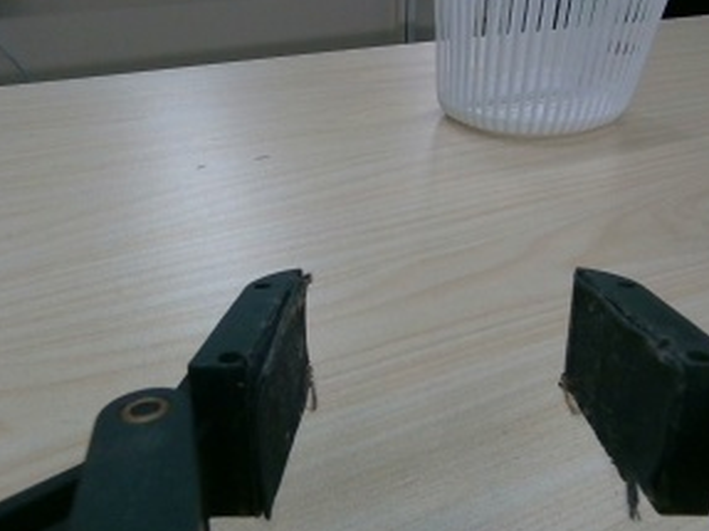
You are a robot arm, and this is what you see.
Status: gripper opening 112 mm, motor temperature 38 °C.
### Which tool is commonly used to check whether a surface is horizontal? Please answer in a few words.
A spirit level.

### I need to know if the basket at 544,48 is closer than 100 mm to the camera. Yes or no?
No

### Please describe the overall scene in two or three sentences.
The photo looks across a pale tabletop with a wood-grain pattern. Two gripper fingers extend into the lower part of the view with open space between them. A translucent, slatted container stands towards the far side of the table, partly cut off by the top of the frame.

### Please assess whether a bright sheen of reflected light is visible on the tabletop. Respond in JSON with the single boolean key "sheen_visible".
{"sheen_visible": true}

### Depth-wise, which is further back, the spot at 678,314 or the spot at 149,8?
spot at 149,8

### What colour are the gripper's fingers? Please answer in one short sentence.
The gripper's fingers are black.

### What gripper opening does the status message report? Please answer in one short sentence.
The reported gripper opening is 112 mm.

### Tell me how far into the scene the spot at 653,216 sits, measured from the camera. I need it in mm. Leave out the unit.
242

